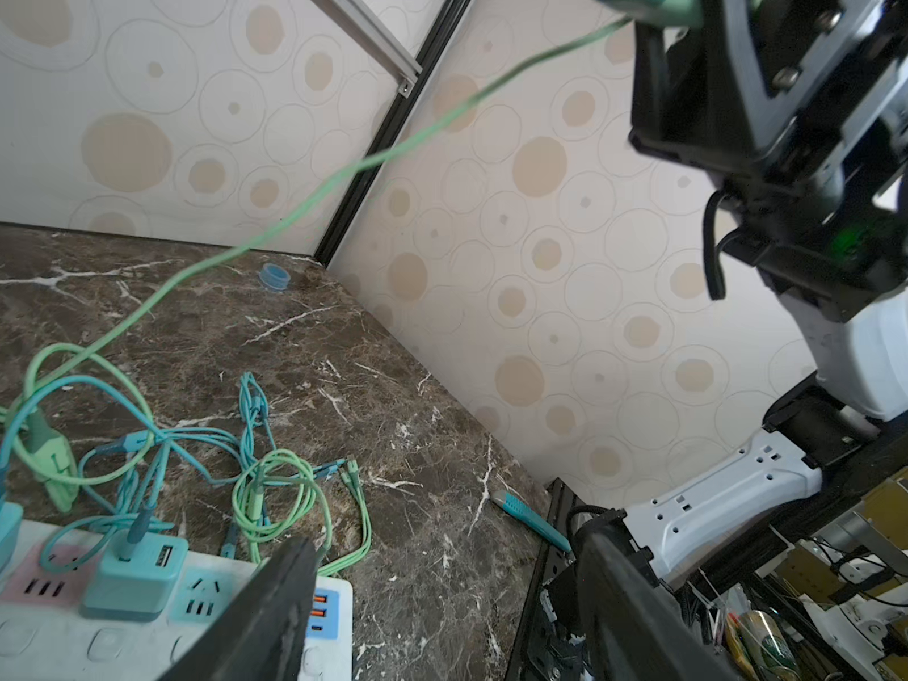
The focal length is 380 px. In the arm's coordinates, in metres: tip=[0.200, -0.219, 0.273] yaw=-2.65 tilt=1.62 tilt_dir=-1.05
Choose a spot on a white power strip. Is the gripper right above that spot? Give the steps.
White power strip: at (20, 632)
Spot straight below the gripper: below the picture
Gap right in the picture ~ -0.114 m
Gap up in the picture ~ 0.066 m
Picture right, in the arm's axes = (cos(yaw), sin(yaw)) = (cos(-2.65), sin(-2.65)) = (-0.882, -0.472)
Picture up, in the arm's axes = (-sin(yaw), cos(yaw)) = (0.472, -0.882)
Move = gap right * picture right + gap up * picture up = -0.114 * (-0.882, -0.472) + 0.066 * (0.472, -0.882) = (0.132, -0.004) m
Goal = tip + move = (0.200, -0.219) + (0.132, -0.004) = (0.332, -0.223) m
Distance to move = sqrt(0.132**2 + (-0.004)**2) = 0.132 m
Lined up (within 0.02 m)? 0.132 >= 0.02, so no
